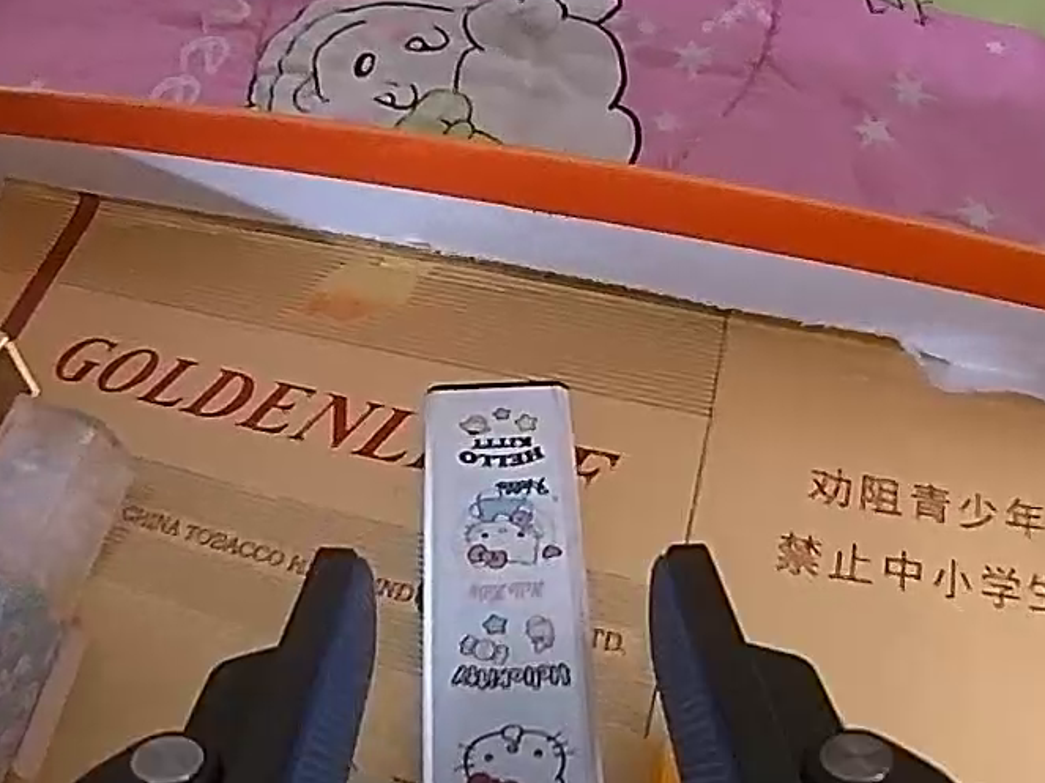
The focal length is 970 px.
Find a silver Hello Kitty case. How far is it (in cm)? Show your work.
Pixel: (509, 616)
Edge pixels: (423, 616), (589, 613)
Apparent size = sqrt((589 - 423)^2 + (616 - 613)^2) = 166 px
Physical size ≈ 2.4 cm
Distance from the camera = focal length * physical size / apparent size = 970 * 2.4 / 166 = 14.0 cm
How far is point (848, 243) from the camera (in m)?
0.17
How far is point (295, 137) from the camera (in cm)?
18.2
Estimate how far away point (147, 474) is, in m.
0.17
